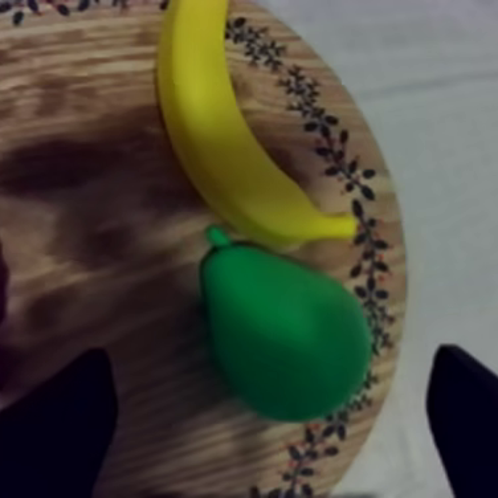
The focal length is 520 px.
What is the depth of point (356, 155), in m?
0.250
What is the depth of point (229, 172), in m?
0.204
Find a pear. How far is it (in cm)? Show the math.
Location: (285, 317)
Edges: (207, 308), (364, 375)
Size in pixels = √((364 − 207)² + (375 − 308)²) = 171 px
Real size ≈ 6.5 cm
Depth = focal length × real size ÷ size in pixels = 520 × 6.5 ÷ 171 = 19.8 cm
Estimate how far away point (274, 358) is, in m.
0.179
